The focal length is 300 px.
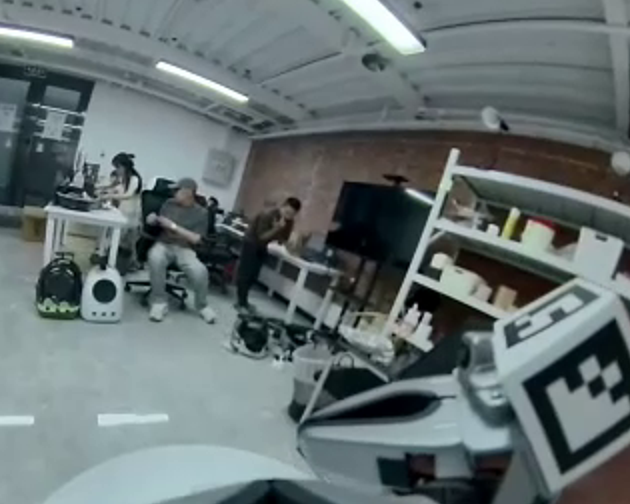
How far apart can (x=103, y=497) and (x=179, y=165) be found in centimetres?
557.7

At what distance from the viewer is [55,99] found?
3.674 m

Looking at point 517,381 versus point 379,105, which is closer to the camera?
point 517,381

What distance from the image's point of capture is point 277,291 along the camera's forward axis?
14.038 ft

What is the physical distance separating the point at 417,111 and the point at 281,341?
2792mm

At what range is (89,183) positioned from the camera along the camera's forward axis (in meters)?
2.651

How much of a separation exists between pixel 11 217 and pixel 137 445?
4.920 meters

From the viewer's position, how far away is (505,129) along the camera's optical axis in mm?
2169

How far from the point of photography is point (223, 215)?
4875 mm

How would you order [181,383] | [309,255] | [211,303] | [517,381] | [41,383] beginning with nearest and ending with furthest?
[517,381]
[41,383]
[181,383]
[211,303]
[309,255]

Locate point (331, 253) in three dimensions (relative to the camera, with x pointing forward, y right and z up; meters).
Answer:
(3.636, 0.190, -0.009)

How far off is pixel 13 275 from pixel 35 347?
54.04 inches

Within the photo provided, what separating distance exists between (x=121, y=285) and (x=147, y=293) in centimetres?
75.6

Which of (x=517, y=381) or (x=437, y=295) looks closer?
(x=517, y=381)

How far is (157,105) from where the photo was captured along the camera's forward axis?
183.88 inches

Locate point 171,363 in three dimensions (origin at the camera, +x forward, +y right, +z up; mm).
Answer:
(1645, -895, -671)

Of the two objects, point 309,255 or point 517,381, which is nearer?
point 517,381

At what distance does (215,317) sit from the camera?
2538 millimetres

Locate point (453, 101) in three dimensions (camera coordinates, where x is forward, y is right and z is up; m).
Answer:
(3.115, 1.449, 1.610)

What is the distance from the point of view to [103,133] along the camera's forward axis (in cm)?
423.4

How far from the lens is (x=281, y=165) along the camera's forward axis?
16.240 feet

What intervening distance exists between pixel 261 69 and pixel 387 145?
1.795 m

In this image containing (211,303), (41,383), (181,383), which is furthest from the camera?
(211,303)
